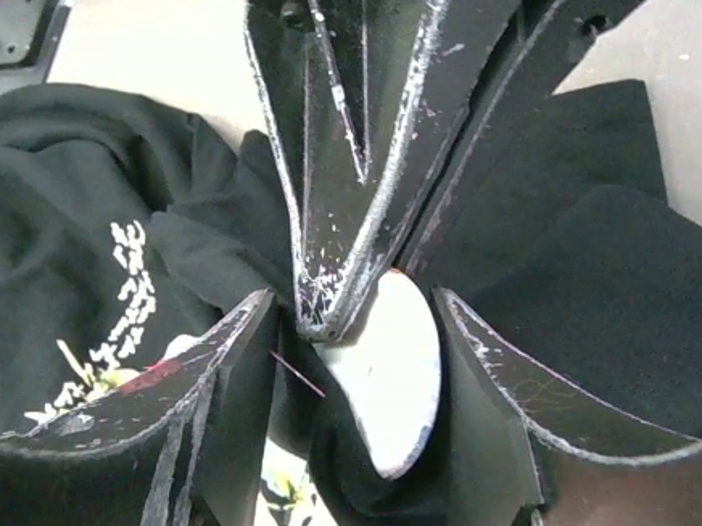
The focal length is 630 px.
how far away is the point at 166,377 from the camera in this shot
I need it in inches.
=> 3.7 in
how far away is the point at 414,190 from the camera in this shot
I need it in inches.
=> 4.7 in
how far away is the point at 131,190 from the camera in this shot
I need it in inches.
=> 13.0 in
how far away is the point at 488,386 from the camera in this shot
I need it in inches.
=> 3.6 in
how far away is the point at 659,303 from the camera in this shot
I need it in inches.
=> 9.1 in
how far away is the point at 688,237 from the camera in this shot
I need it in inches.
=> 9.2 in
